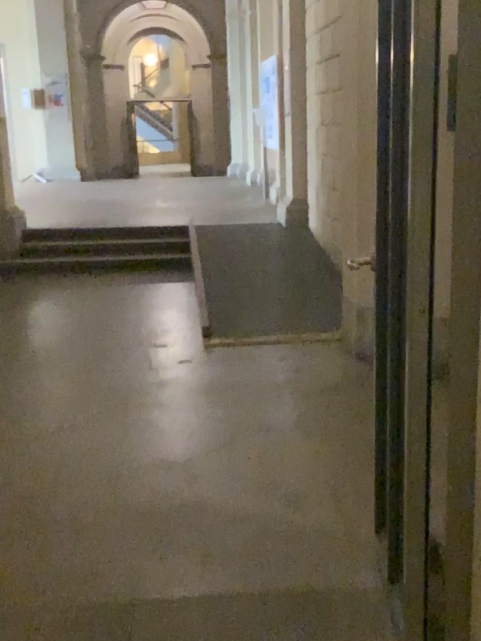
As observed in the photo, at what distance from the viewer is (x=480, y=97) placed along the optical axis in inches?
82.4

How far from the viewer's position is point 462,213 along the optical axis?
219cm

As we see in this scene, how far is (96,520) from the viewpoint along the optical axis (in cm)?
374

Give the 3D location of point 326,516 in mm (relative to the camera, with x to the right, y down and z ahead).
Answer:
(337, 768, 3729)

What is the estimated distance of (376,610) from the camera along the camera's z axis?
116 inches

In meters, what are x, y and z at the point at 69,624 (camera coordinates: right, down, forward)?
(-0.52, 0.93, 2.93)

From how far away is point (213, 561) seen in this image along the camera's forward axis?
3.37 meters

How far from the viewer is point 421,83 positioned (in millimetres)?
2277

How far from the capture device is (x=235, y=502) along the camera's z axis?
389 cm

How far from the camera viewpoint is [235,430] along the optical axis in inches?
188

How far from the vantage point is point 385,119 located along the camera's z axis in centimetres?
296
